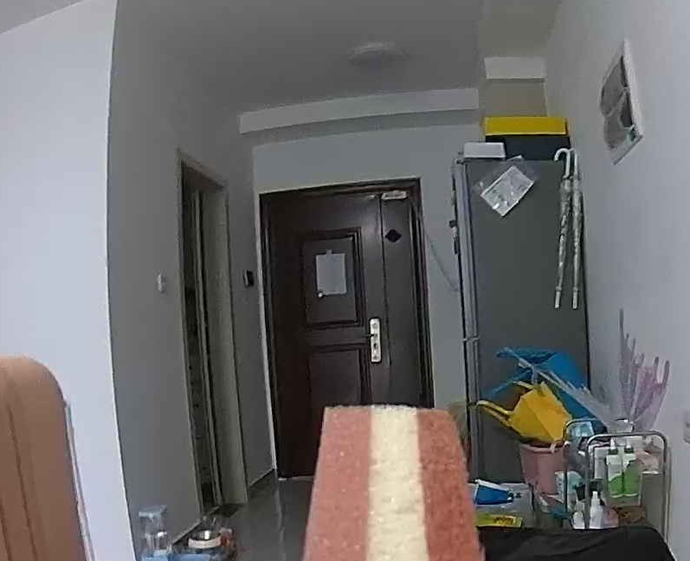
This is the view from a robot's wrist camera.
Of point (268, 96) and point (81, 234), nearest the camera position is point (81, 234).
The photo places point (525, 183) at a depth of 9.3 ft.
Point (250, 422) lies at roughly 13.9 ft from the camera.
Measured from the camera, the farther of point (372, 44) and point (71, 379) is point (372, 44).
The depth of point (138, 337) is 9.3 ft.
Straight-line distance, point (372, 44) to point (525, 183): 4.7 ft.
